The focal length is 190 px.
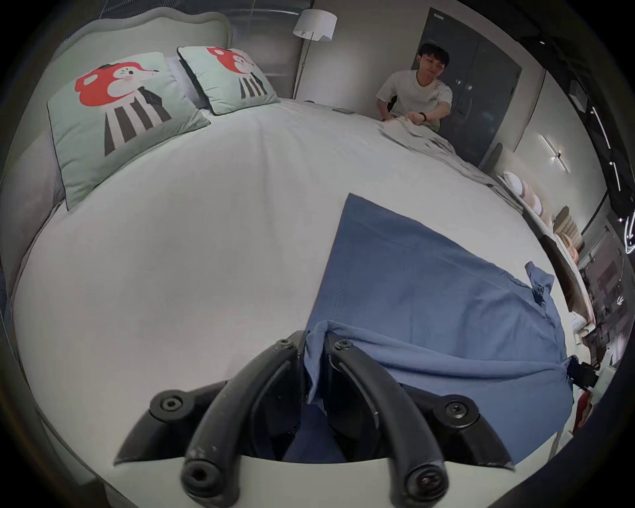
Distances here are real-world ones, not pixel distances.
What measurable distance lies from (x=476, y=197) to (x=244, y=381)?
2.137ft

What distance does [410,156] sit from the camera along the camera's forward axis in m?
0.459

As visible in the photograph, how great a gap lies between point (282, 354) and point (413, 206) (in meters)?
0.278

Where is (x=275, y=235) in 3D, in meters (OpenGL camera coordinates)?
(-0.040, 0.017, -0.176)

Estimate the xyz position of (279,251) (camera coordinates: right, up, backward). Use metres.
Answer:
(-0.034, 0.002, -0.165)

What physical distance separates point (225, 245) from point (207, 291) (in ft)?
0.153

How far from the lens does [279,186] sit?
229 millimetres

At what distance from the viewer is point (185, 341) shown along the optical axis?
0.102 meters

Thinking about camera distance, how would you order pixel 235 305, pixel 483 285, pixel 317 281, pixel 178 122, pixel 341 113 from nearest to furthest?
1. pixel 235 305
2. pixel 317 281
3. pixel 483 285
4. pixel 178 122
5. pixel 341 113

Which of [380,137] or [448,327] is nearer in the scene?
[448,327]

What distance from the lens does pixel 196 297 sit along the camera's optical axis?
12.4 cm

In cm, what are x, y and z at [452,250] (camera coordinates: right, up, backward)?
(17.9, 0.4, -20.9)

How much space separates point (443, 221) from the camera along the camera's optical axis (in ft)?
0.854

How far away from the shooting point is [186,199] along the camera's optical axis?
0.615ft

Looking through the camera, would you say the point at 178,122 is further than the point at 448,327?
Yes

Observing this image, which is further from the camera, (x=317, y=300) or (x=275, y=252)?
(x=275, y=252)

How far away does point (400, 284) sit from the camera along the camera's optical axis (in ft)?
0.532

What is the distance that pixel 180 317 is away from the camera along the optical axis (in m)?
0.111

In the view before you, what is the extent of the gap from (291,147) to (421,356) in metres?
0.372

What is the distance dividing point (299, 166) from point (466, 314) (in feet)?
0.978

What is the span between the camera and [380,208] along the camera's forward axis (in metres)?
0.233

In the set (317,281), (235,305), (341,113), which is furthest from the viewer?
(341,113)

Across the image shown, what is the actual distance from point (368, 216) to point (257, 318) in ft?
0.541
